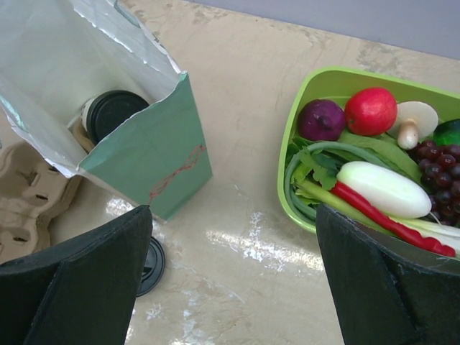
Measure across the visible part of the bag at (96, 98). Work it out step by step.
True size ≈ 12.4 cm
Opposite edges: (44, 157), (153, 37)
Size in pixels = √((153 − 44)² + (157 − 37)²) = 162 px
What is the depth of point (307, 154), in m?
0.372
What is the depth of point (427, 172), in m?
0.399
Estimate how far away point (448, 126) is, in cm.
45.3
